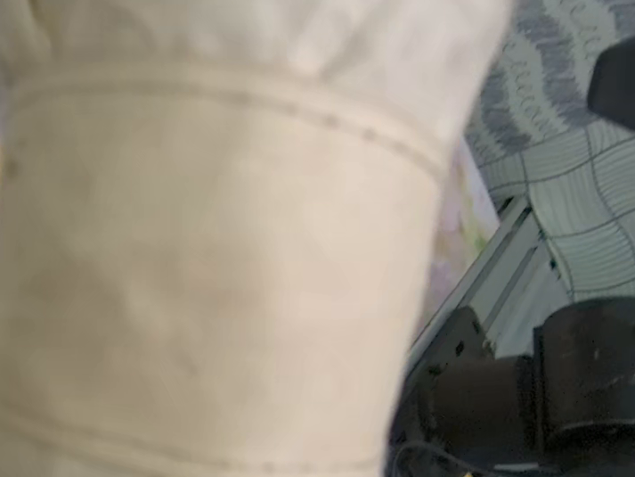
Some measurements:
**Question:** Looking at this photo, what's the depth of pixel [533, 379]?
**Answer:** ~35.6 cm

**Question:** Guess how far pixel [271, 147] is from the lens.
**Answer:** ~5.2 cm

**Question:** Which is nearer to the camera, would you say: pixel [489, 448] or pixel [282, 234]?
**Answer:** pixel [282, 234]

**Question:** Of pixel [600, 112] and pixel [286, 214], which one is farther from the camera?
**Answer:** pixel [600, 112]

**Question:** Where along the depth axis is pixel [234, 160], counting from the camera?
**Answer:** ~5.1 cm

